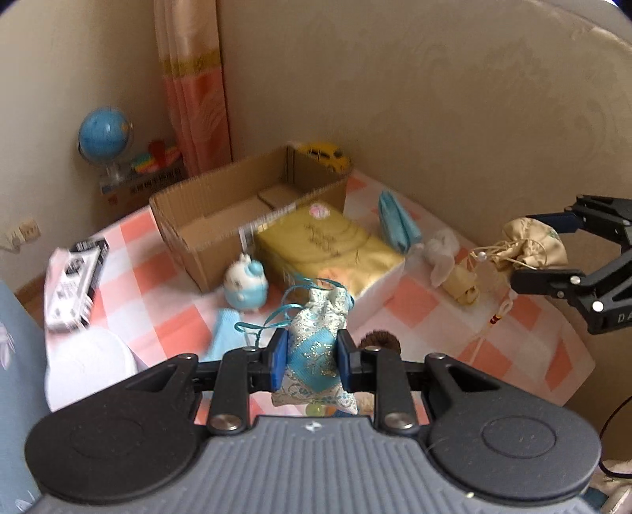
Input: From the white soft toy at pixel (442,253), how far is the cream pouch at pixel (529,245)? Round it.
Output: 14 centimetres
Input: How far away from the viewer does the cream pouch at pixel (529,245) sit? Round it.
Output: 17 centimetres
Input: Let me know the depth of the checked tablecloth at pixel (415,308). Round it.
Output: 31 centimetres
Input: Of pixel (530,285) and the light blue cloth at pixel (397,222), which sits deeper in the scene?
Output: The light blue cloth at pixel (397,222)
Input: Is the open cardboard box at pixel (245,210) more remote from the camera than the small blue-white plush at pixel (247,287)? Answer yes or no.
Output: Yes
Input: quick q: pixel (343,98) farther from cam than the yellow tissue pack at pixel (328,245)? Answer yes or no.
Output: Yes
